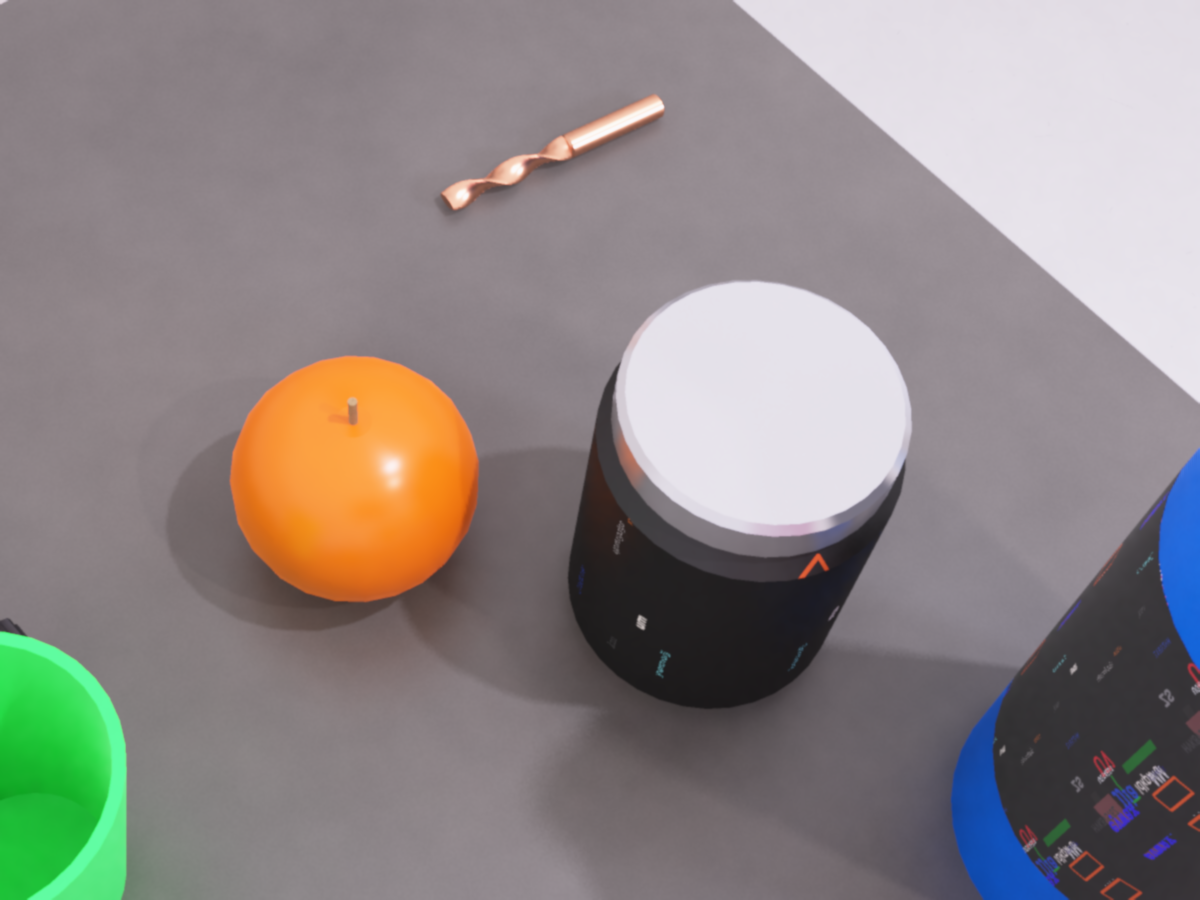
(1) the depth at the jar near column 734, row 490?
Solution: 40.4 cm
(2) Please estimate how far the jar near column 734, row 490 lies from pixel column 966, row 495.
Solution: 15.7 cm
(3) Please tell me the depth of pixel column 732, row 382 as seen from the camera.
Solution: 41.9 cm
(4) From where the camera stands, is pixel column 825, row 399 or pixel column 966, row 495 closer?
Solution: Pixel column 825, row 399
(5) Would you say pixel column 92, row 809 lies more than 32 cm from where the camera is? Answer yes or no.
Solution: Yes
